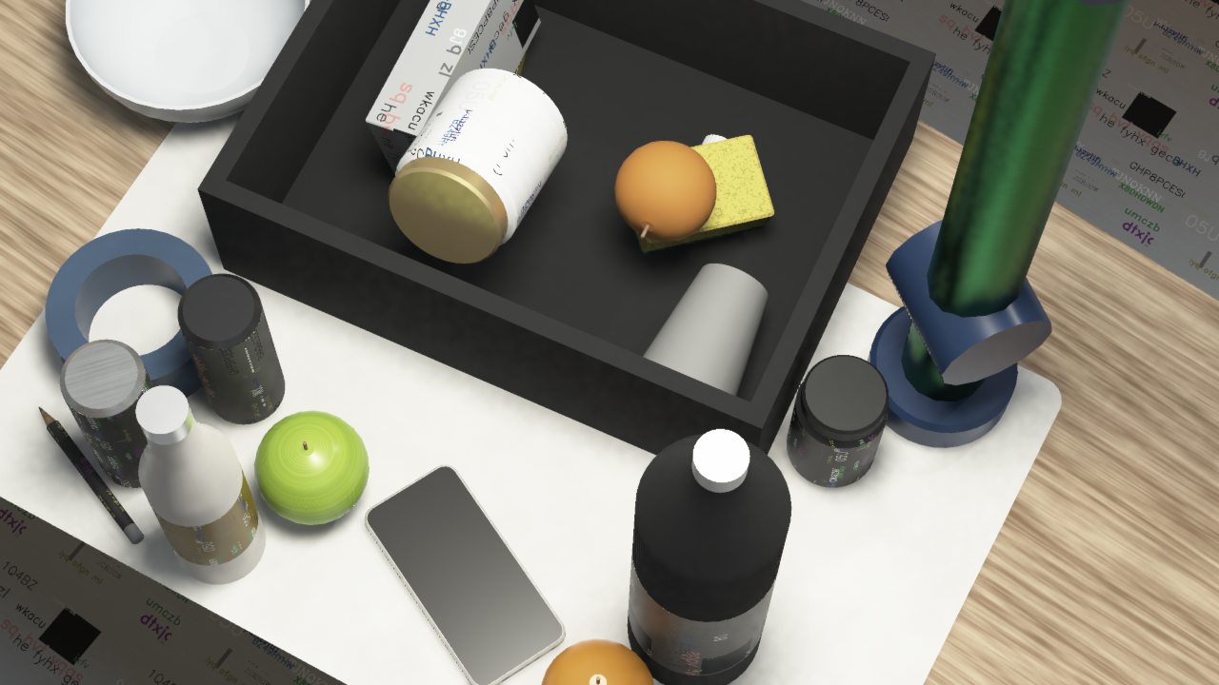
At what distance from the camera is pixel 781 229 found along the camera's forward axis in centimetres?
160.1

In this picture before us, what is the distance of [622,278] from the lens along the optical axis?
1.58 metres

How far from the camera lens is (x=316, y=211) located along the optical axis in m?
1.60

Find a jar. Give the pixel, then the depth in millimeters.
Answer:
[838,420], 1440 millimeters

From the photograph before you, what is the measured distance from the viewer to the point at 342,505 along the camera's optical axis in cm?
147.2

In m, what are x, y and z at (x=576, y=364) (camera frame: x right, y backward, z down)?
(-0.021, -1.455, 0.014)

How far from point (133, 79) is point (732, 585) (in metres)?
0.64

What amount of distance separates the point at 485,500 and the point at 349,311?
0.16 metres

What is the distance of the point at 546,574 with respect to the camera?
149.9 centimetres

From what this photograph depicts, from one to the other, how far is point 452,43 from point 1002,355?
0.42m

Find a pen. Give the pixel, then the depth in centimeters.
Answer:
(92,479), 151.2 centimeters

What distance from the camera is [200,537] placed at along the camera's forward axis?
1406mm

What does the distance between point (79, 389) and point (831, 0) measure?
4.592 ft

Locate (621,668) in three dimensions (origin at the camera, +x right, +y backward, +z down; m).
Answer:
(0.007, -1.407, 0.202)

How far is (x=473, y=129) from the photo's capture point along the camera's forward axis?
1.45 m

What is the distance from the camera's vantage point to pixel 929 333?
1413 millimetres

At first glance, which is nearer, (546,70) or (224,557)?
(224,557)

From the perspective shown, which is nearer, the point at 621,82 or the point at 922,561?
the point at 922,561

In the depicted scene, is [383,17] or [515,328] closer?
[515,328]
